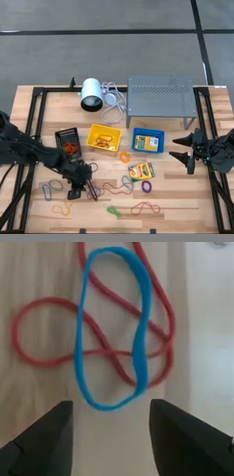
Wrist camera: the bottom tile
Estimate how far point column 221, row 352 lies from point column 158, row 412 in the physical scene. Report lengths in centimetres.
8.9 centimetres
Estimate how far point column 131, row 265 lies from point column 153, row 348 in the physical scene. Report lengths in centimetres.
4.0 centimetres
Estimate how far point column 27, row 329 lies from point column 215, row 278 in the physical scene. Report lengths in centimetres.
10.3 centimetres
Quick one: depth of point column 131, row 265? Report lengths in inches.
5.8 inches
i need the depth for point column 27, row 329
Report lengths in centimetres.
12.8 centimetres
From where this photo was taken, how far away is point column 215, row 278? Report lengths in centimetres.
17.3 centimetres
